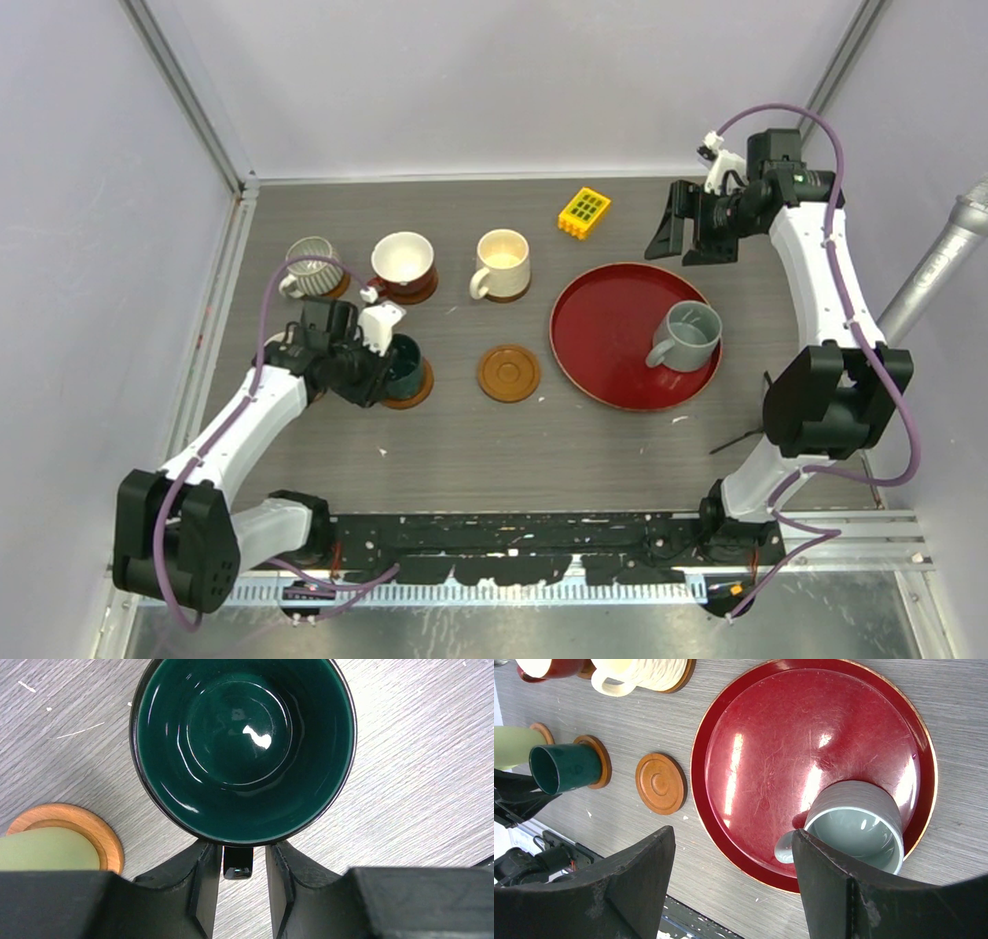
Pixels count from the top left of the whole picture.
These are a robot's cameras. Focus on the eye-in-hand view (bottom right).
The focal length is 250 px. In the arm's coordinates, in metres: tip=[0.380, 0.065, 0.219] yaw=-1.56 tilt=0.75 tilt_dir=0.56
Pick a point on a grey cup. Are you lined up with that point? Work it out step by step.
Grey cup: pixel (858, 825)
Where the gripper would land, going straight down: (804, 779)
Error right in the image ≈ 0.071 m
Error up in the image ≈ -0.049 m
Image right, in the arm's axes = (cos(yaw), sin(yaw)) = (cos(-1.56), sin(-1.56)) = (0.011, -1.000)
Image up, in the arm's axes = (-sin(yaw), cos(yaw)) = (1.000, 0.011)
Move = error right · image right + error up · image up = 0.071 · (0.011, -1.000) + (-0.049) · (1.000, 0.011) = (-0.048, -0.072) m
Goal = tip + move = (0.380, 0.065) + (-0.048, -0.072) = (0.332, -0.007) m
Distance to move = √((-0.048)² + (-0.072)²) = 0.087 m
Lined up (within 0.02 m)? 0.087 ≥ 0.02, so no
